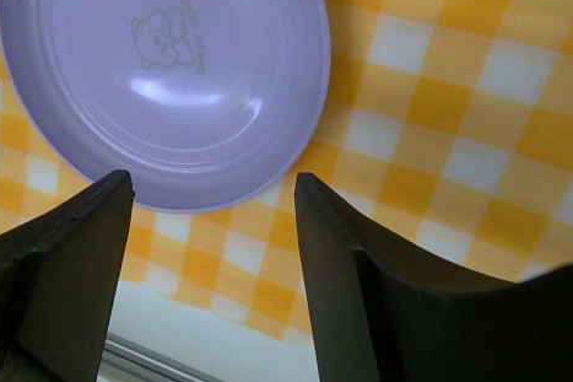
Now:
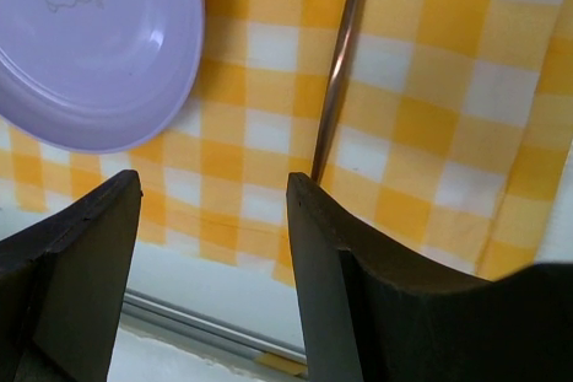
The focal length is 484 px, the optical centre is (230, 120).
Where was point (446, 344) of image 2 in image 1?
on the gripper
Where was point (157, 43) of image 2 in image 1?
[253, 112]
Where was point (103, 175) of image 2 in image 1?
[155, 231]
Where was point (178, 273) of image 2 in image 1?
[209, 338]
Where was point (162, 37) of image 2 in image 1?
[260, 106]
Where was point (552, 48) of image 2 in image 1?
out of view
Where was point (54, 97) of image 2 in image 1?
[123, 149]
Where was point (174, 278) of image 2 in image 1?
[203, 343]
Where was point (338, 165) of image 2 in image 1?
hidden
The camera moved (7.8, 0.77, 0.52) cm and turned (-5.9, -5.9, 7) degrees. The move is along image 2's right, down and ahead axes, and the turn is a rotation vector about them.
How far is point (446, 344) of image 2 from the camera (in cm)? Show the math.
Match in image 1: it moves with the camera, so can't triangulate
Depth by eye ≈ 4.7 cm
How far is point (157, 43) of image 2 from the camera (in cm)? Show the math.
Match in image 1: (253, 112)
Lens distortion: small
Corrected for the turn = (253, 112) rotated by (5.9, 5.9, -7) degrees = (299, 56)
Disparity in x = 299 − 157 = 142 px
Pixels from centre = 299 − 230 = 69 px
Depth = (focal length × move right − pixels from centre × move ahead) ÷ disparity = (484 × 7.8 − 69 × 0.52) ÷ 142 = (3775.2 − 35.88) ÷ 142 = 3739.32 ÷ 142 = 26.3 cm
